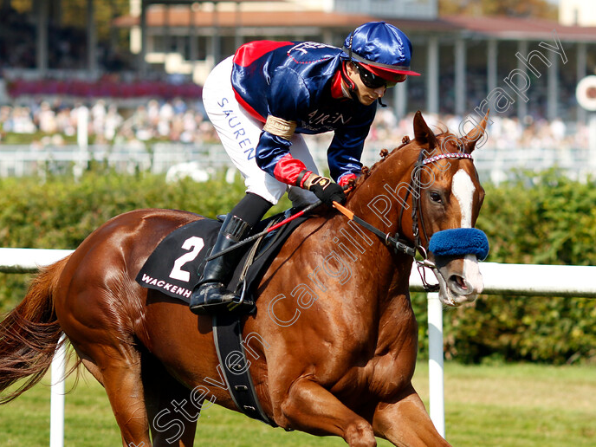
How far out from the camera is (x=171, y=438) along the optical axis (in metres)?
7.36

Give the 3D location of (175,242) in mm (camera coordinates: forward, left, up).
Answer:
(6980, 467, -71)

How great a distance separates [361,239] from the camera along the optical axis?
6037mm

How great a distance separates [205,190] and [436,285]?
808cm

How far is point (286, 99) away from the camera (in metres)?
6.12

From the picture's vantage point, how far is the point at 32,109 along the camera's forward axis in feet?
151

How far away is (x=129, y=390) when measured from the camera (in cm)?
702

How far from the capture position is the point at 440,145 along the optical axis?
18.6 feet

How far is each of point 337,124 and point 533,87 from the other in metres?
70.3

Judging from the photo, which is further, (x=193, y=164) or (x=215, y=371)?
(x=193, y=164)

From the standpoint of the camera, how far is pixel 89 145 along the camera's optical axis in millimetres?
32437

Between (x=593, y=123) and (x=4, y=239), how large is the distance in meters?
15.4

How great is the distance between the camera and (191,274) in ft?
21.7

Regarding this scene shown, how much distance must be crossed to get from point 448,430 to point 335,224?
13.1 ft

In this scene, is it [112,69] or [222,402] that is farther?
[112,69]

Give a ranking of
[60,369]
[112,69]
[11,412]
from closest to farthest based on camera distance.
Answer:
[60,369] < [11,412] < [112,69]

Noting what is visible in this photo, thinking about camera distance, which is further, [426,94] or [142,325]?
[426,94]

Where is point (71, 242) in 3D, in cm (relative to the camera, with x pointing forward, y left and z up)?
(1466, 181, -15)

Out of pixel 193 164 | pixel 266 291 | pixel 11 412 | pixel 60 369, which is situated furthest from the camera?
pixel 193 164

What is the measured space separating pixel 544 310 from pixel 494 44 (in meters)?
59.2

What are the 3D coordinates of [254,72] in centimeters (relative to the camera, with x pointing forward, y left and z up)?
(680, 16, 56)

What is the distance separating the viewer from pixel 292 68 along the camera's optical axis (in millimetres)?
6238

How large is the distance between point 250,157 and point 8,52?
5613 cm
